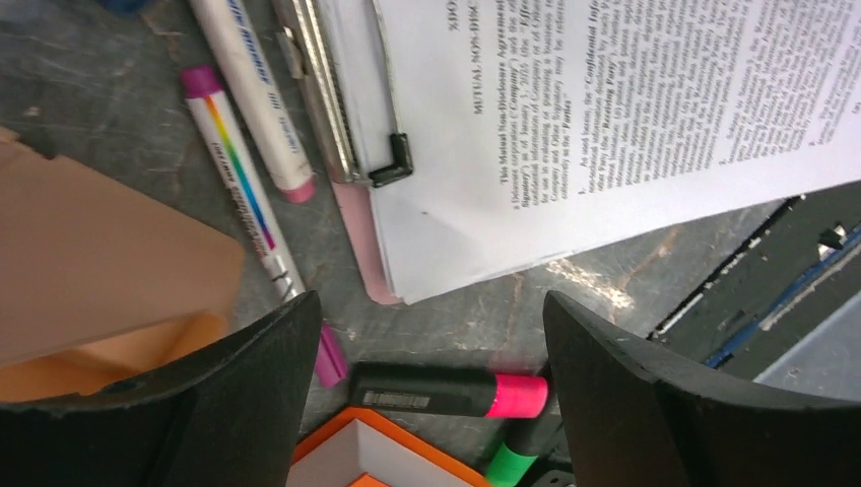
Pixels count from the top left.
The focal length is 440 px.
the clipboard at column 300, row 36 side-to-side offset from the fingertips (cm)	left by 3.9
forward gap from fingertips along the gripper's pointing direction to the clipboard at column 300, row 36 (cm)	5.0
